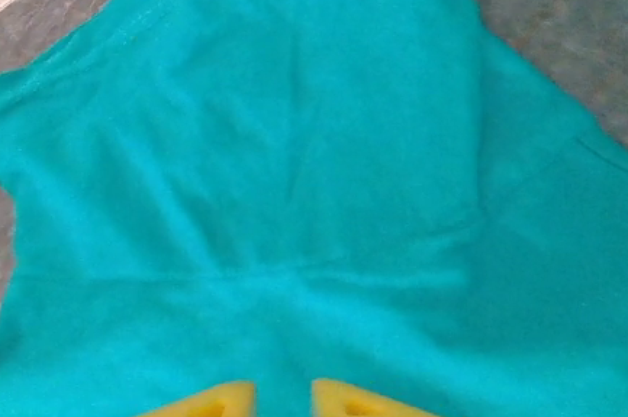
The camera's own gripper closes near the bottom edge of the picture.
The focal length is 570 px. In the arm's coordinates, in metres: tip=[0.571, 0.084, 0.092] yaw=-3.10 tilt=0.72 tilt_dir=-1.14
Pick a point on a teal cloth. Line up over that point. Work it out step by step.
Teal cloth: pixel (282, 173)
Where the gripper would land: (359, 369)
Offset right in the image: about -0.022 m
Offset up in the image: about 0.056 m
Image right, in the arm's axes = (cos(yaw), sin(yaw)) = (cos(-3.10), sin(-3.10)) = (-0.999, -0.042)
Image up, in the arm's axes = (-sin(yaw), cos(yaw)) = (0.042, -0.999)
Move = offset right * image right + offset up * image up = -0.022 * (-0.999, -0.042) + 0.056 * (0.042, -0.999) = (0.024, -0.055) m
New position = tip + move = (0.571, 0.084) + (0.024, -0.055) = (0.595, 0.029) m
Distance to move = sqrt(0.024^2 + (-0.055)^2) = 0.060 m
Lined up to begin with (within 0.02 m)? 0.060 >= 0.02, so no
